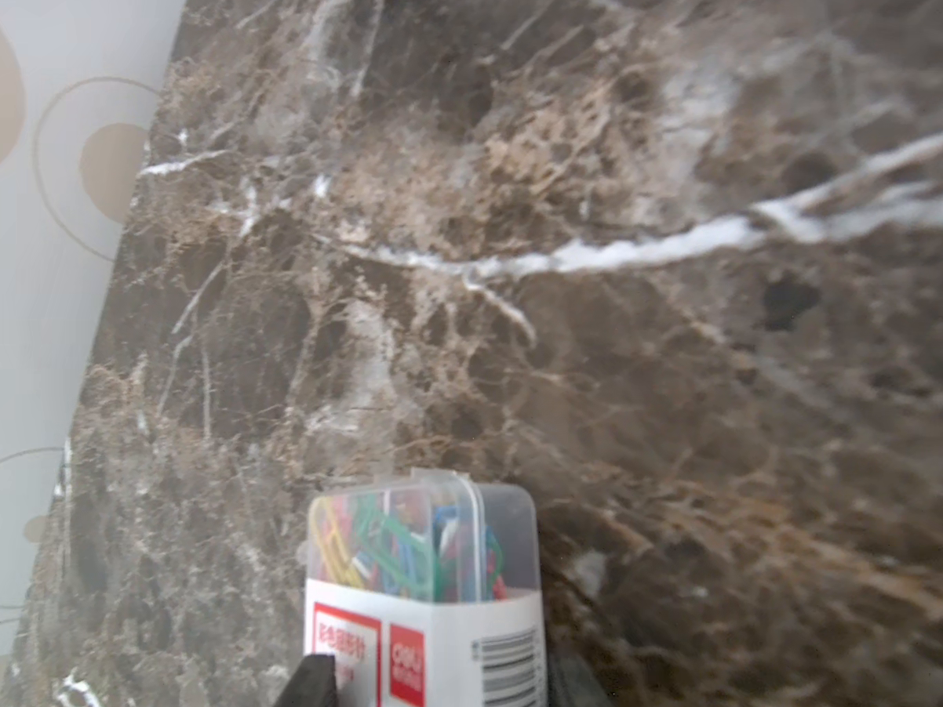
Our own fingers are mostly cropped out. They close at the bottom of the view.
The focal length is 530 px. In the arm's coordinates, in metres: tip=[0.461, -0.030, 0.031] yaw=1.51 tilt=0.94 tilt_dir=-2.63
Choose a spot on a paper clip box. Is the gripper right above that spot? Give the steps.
Paper clip box: at (424, 570)
Going straight down, the gripper lands at: (436, 684)
Offset right in the picture ≈ 0.008 m (measured parallel to the ground, though from here the point appears left of the landing spot)
Offset up in the picture ≈ 0.020 m
Picture right, in the arm's axes = (cos(yaw), sin(yaw)) = (cos(1.51), sin(1.51)) = (0.061, 0.998)
Picture up, in the arm's axes = (-sin(yaw), cos(yaw)) = (-0.998, 0.061)
Move = offset right × picture right + offset up × picture up = 0.008 × (0.061, 0.998) + 0.020 × (-0.998, 0.061) = (-0.019, 0.009) m
Goal = tip + move = (0.461, -0.030) + (-0.019, 0.009) = (0.442, -0.021) m
Length of the move = √((-0.019)² + 0.009²) = 0.021 m
Lined up (within 0.02 m)? 0.021 ≥ 0.02, so no
